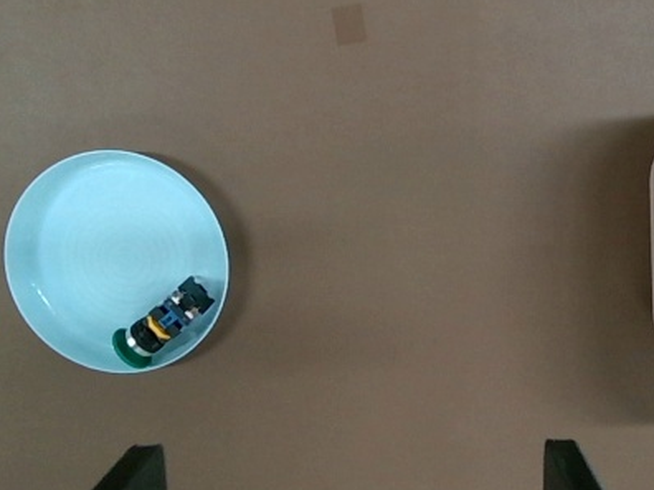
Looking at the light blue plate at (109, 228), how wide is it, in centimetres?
18.6 cm.
